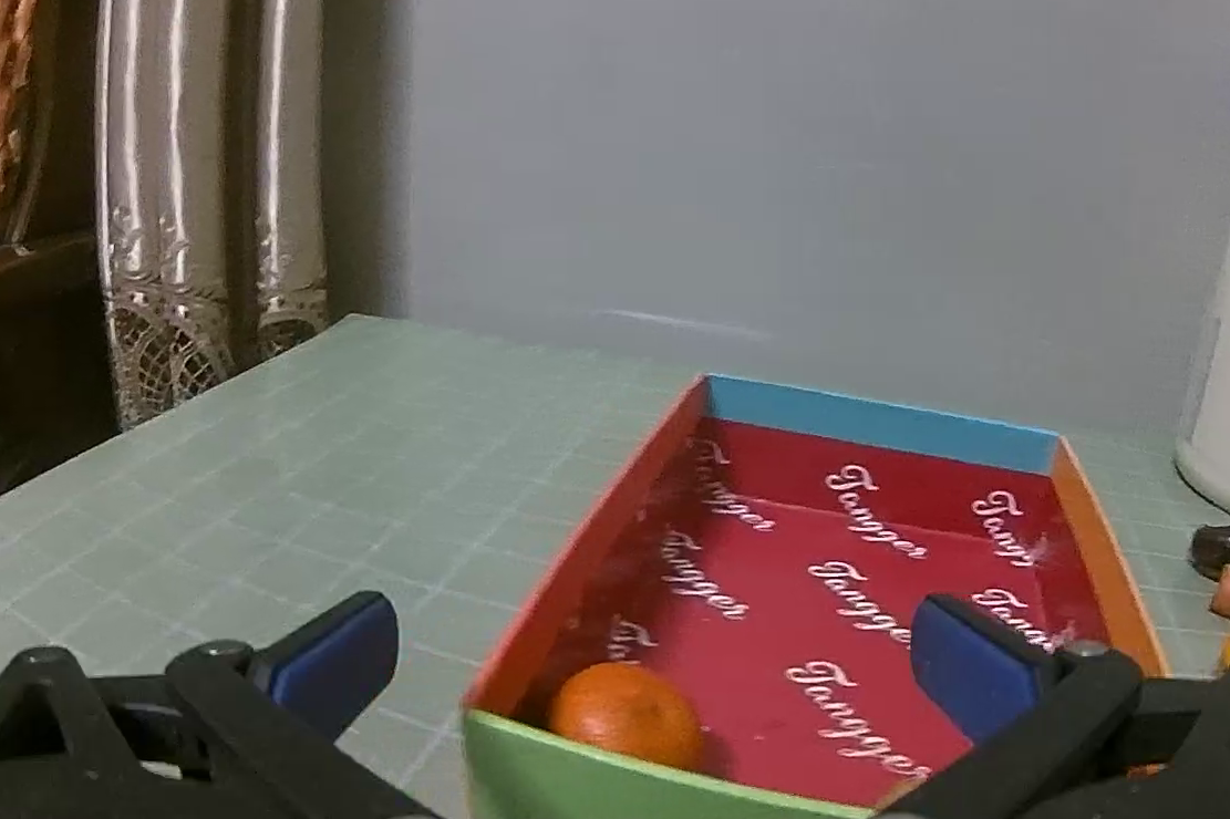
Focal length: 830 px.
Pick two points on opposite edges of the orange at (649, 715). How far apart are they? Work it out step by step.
Real span ≈ 3.9 cm
Edge pixels: (556, 690), (704, 730)
Span in pixels = √((704 − 556)² + (730 − 690)²) = 153 px
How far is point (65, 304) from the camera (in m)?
0.576
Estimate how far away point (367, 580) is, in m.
0.297
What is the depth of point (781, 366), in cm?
59.7
